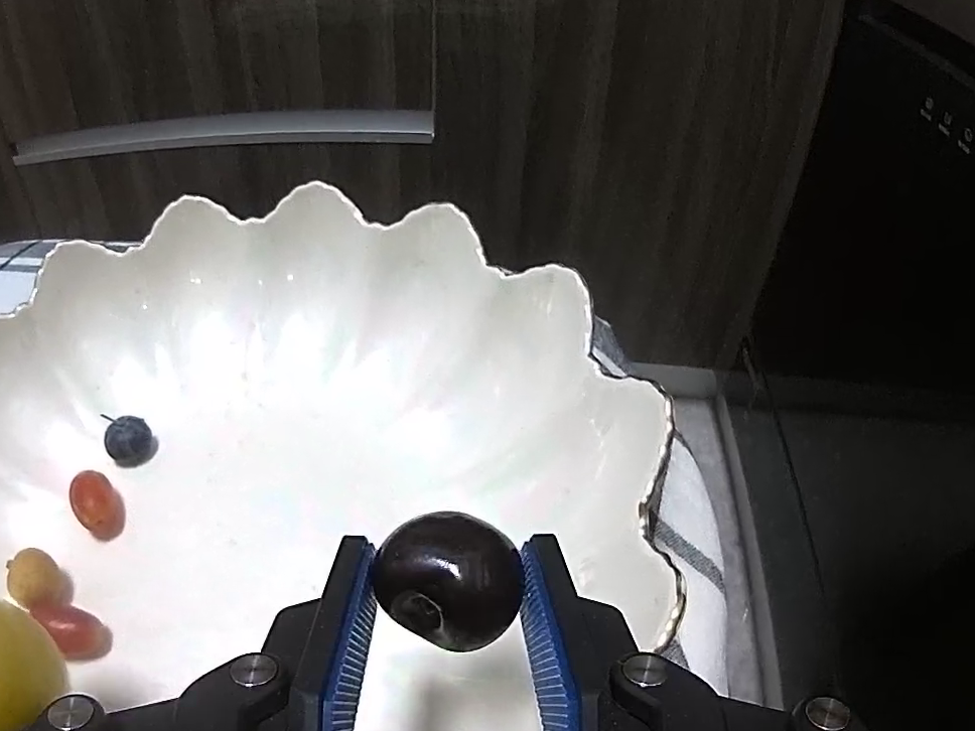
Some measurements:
Were the photo printed and hung upside down on a wall, which of the blueberry at (129, 440) or the dark purple plum at (446, 589) would be seen nearer the floor? Return JSON. Answer: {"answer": "the blueberry"}
The grey handle at (228, 136) gets reached by a sideways scan starting at the image centre if the scan goes which way, right or left? Return JSON. Answer: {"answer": "left"}
At a constant speed, which of the dark purple plum at (446, 589) or the blueberry at (129, 440) would the camera reach later if heading straight for it? Return JSON. Answer: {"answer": "the blueberry"}
If the grey handle at (228, 136) is tapped gently on its left side as the camera sees it, so it shifts a bit, are the dark purple plum at (446, 589) and the grey handle at (228, 136) closer together or further apart afterwards? Return JSON. Answer: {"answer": "closer together"}
Trimming the picture from its left side, which would disappear sooner: the dark purple plum at (446, 589) or the blueberry at (129, 440)? Return JSON. Answer: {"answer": "the blueberry"}
